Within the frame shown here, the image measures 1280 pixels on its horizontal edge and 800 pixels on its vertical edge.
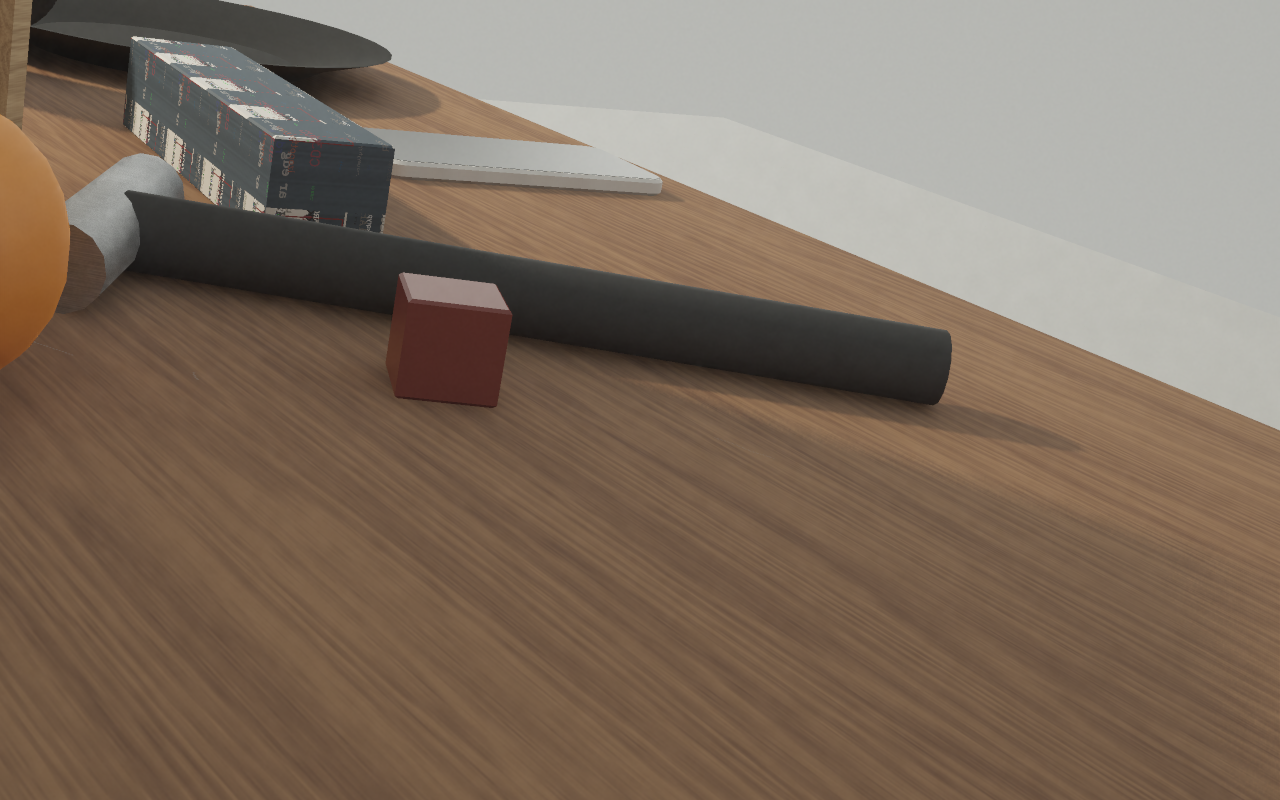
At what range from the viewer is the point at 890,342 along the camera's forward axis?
0.565m

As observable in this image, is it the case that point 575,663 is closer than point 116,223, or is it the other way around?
point 575,663

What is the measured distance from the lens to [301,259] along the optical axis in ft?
1.790

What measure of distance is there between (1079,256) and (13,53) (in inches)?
201.08

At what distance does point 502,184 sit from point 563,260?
0.418 ft

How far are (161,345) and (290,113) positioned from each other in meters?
0.183

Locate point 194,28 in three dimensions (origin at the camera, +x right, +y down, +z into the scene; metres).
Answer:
(-0.262, -0.219, 1.040)

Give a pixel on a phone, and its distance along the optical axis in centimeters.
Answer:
(513, 163), 81.0 centimeters

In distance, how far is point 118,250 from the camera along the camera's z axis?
51.5cm

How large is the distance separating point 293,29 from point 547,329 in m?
0.562

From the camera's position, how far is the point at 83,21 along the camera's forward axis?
1002 mm

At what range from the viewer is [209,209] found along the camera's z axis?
1.798 feet

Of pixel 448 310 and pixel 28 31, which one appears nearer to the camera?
pixel 448 310

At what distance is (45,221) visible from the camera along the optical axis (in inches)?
16.10

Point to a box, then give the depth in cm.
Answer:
(254, 136), 62.3 cm

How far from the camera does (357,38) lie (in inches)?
40.71

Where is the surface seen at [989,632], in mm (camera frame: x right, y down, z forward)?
(81, 54, 407)

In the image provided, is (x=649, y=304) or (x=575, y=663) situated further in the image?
(x=649, y=304)

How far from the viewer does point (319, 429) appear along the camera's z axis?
0.453 meters
